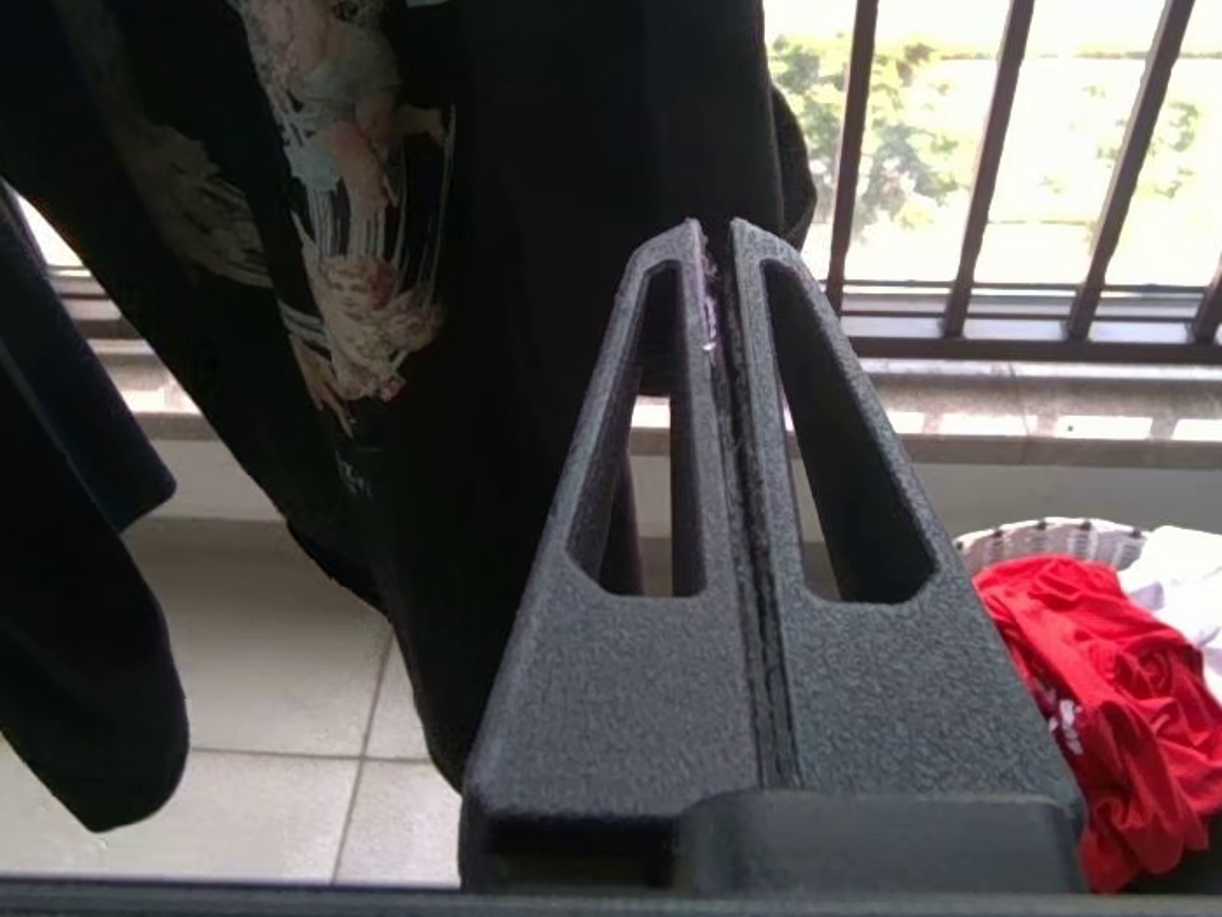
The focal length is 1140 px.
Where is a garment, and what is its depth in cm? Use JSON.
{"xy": [1104, 662], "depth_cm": 80.5}
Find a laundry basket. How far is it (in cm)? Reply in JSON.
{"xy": [1095, 540], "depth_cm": 96.7}
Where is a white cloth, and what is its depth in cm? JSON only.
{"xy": [1205, 579], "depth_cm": 90.4}
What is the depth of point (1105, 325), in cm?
114.9
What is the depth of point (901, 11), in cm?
96.1
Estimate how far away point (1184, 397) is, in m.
1.148
